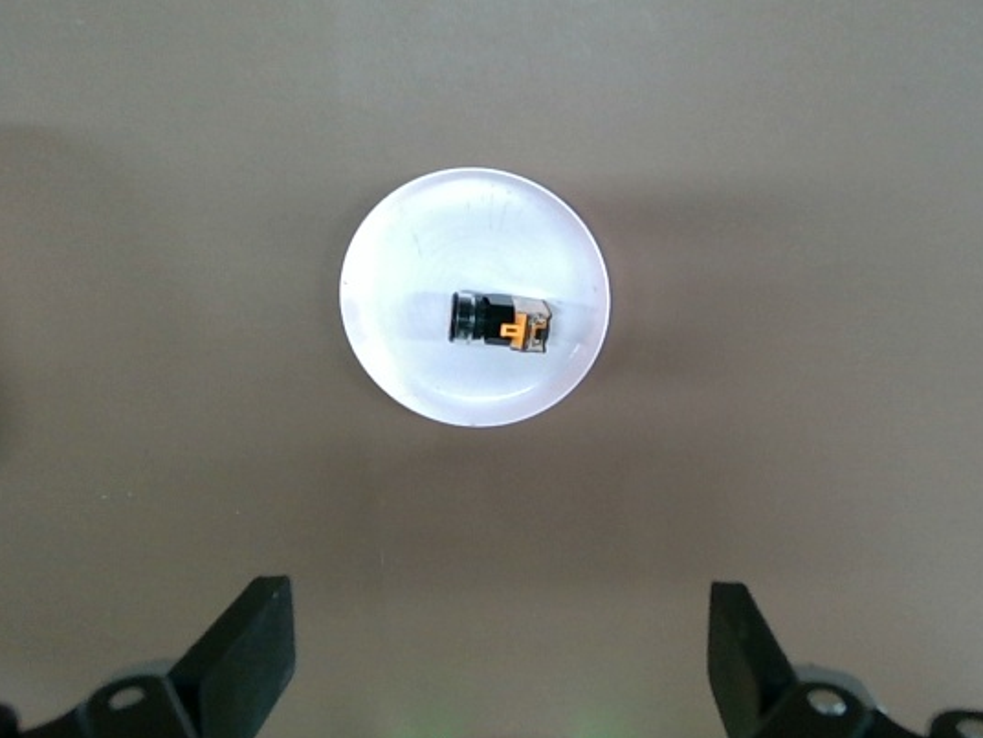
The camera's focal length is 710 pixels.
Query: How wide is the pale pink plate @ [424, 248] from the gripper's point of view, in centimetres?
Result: 18.6 cm, roughly.
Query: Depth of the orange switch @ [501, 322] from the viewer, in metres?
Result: It's about 0.472 m away.
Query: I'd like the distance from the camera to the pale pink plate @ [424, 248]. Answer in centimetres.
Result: I'd estimate 48.9 cm.
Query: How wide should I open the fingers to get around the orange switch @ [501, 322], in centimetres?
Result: roughly 3.5 cm
